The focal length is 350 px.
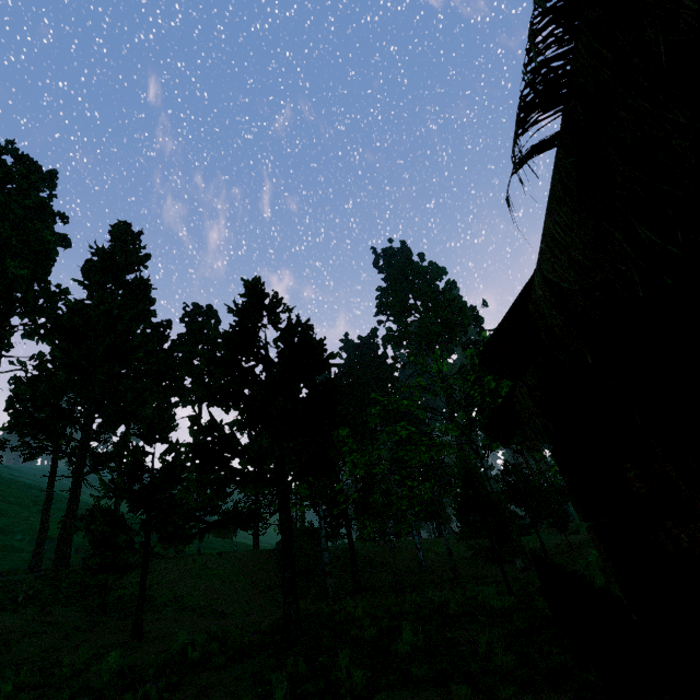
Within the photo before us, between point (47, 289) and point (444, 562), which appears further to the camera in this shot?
point (444, 562)

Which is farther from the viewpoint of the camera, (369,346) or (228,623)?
(369,346)

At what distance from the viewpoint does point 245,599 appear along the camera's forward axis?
71.2ft

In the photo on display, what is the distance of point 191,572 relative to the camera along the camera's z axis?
22.2 metres

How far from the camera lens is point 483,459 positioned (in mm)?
21906

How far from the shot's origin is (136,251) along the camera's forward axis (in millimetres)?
38344

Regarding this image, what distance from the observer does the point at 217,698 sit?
504 cm

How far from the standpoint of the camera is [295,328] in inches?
405

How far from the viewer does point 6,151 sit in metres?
38.4

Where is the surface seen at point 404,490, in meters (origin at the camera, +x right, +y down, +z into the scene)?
(3.80, 9.88, 24.59)

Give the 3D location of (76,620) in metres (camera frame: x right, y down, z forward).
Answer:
(-12.31, 12.16, 15.73)

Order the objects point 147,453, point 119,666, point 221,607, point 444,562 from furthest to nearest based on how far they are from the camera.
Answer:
1. point 444,562
2. point 221,607
3. point 147,453
4. point 119,666

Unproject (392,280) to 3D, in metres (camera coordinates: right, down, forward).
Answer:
(7.72, -12.72, 64.12)

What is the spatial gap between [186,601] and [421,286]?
51669mm

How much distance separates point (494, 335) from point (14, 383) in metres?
39.7

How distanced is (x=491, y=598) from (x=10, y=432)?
107 ft

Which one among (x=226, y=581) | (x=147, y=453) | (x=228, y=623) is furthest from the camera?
(x=226, y=581)

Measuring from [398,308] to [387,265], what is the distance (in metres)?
11.7

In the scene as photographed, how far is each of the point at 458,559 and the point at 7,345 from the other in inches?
1724

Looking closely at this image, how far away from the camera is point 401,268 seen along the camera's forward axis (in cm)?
6347

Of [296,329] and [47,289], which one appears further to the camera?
[47,289]

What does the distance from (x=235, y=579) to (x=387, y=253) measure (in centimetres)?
6025

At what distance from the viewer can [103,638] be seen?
13789mm
